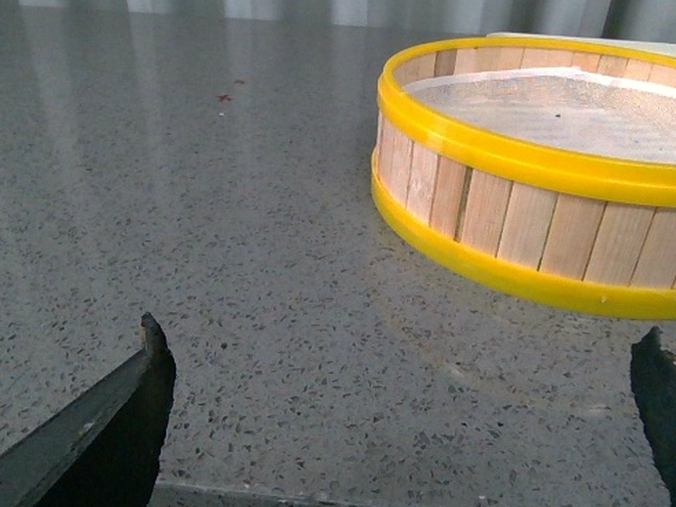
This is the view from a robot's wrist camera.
Q1. you're the gripper. is the wooden steamer basket at (570,230) less than 10cm from your fingertips?
A1. nope

